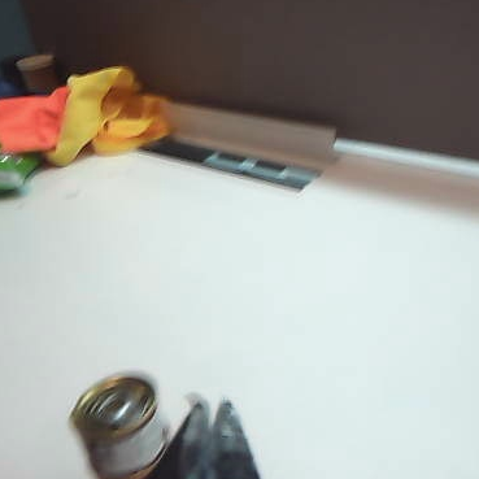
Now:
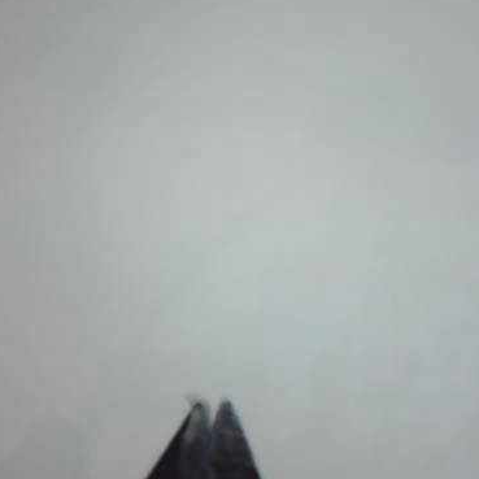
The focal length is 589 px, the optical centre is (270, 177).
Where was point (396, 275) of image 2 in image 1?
out of view
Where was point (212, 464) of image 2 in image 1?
on the gripper
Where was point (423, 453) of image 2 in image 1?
out of view
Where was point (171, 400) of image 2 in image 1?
out of view
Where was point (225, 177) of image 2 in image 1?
out of view
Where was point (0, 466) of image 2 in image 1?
out of view
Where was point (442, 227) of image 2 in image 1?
out of view
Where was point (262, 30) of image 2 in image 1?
[408, 396]
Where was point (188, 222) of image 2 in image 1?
out of view
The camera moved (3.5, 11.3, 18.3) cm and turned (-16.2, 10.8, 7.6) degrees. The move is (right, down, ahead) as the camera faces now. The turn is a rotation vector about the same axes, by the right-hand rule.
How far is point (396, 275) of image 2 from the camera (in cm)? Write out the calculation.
Match in image 1: out of view, so can't triangulate
Depth by eye ≈ 21.9 cm
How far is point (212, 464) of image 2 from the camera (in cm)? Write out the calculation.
Match in image 1: it moves with the camera, so can't triangulate
Depth by eye ≈ 8.4 cm
